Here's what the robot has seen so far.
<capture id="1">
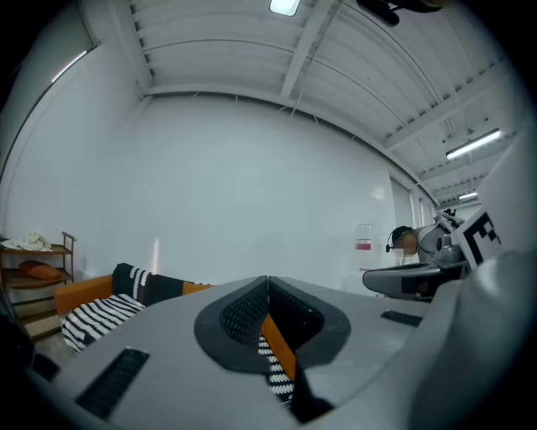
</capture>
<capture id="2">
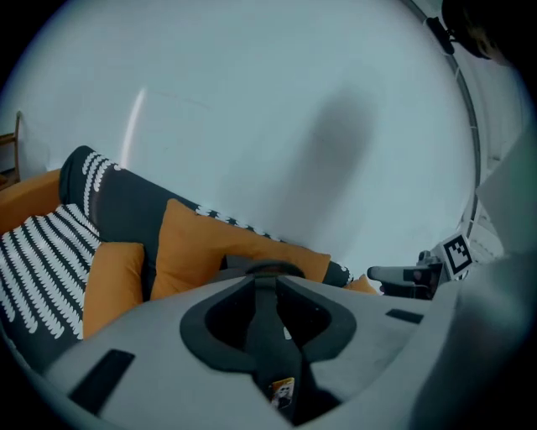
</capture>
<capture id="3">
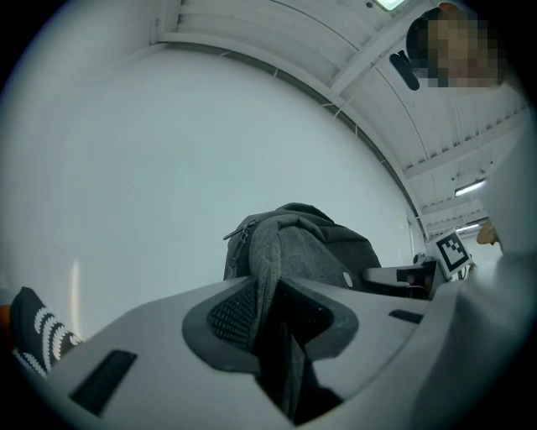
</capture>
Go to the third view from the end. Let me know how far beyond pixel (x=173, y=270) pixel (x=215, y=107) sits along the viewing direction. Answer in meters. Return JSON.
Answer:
{"answer_m": 0.32}
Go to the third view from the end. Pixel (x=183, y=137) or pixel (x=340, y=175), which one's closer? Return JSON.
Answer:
{"answer": "pixel (x=183, y=137)"}
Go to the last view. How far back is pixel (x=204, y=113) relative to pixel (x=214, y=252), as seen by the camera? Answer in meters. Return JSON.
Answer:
{"answer_m": 0.10}
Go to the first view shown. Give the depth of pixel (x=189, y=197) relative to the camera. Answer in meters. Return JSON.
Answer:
{"answer_m": 1.06}
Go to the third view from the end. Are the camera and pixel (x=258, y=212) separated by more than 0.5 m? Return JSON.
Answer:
{"answer": true}
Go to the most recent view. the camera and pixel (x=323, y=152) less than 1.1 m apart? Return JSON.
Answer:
{"answer": true}
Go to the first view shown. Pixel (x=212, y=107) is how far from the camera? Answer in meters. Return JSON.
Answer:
{"answer_m": 1.24}
